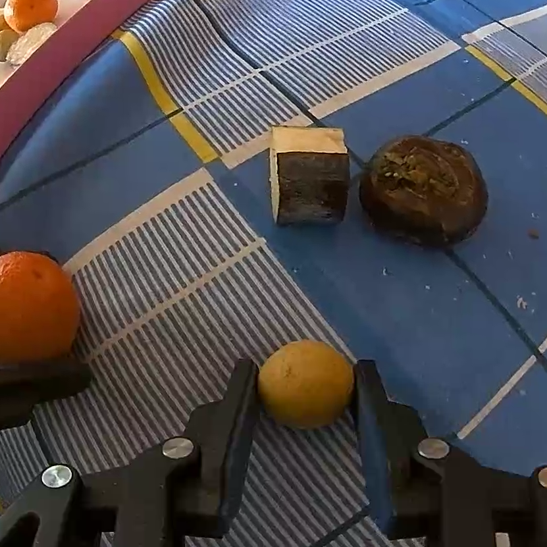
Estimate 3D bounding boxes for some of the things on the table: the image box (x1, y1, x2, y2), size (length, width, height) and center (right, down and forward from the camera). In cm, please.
wooden block: [270, 126, 350, 224], [2.9, 2.3, 3.1], [1.2, -3.0, 13.2] cm

